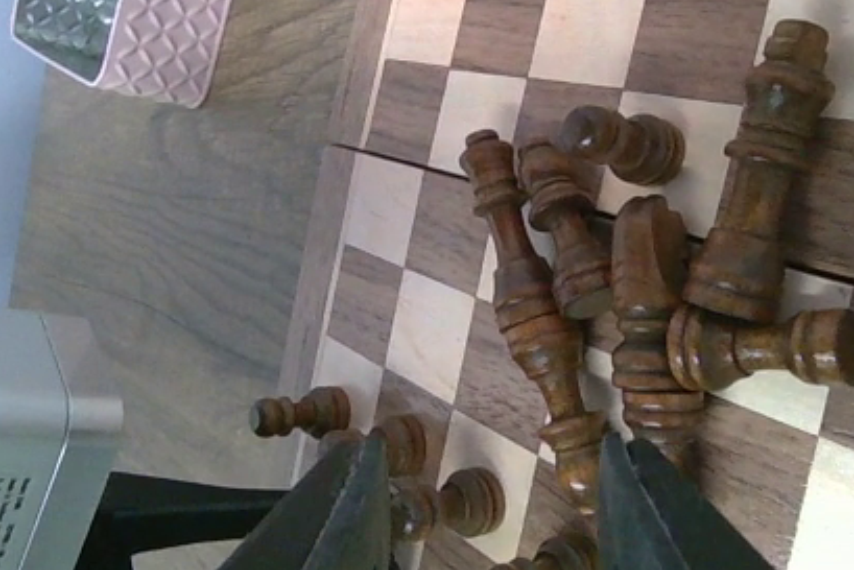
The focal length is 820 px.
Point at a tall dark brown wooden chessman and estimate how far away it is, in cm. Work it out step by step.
Pixel: (546, 341)
Edge pixels: (501, 333), (558, 312)
Apparent size = √((558 − 501)² + (333 − 312)²) = 61 px
True size ≈ 1.4 cm
Distance from the camera = focal length × true size / apparent size = 820 × 1.4 / 61 = 18.8 cm
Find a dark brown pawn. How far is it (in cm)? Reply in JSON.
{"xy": [642, 147], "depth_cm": 16.7}
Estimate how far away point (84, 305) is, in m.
0.477
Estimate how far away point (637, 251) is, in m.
0.159
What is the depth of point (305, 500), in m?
0.075
